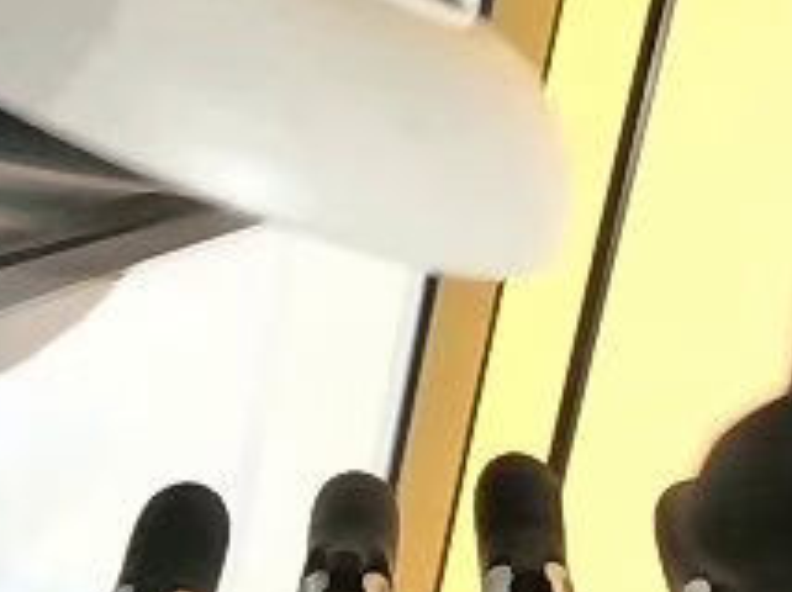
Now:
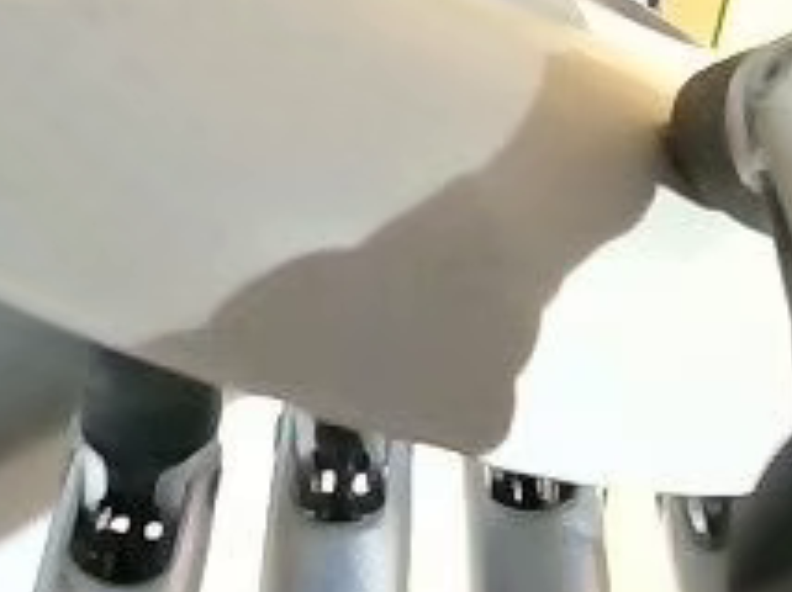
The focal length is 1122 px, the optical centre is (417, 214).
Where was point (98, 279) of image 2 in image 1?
[33, 22]
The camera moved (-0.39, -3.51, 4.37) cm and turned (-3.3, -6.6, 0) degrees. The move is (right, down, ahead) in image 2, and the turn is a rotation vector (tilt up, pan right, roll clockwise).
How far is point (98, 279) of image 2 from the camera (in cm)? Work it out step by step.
In image 1: (33, 22)
Lens distortion: small
Corrected for the turn = (33, 22) rotated by (3.3, 6.6, 0) degrees = (169, -38)
Shift in y = -38 − 279 = -317 px
Pixels from centre = -38 − 214 = -252 px
Depth = (focal length × move down − pixels from centre × move ahead) / shift = (1122 × (-3.51) − (-252) × 4.37) / (-317) = (-3938.22 − (-1101.24)) / (-317) = -2836.98 / (-317) = 8.9 cm
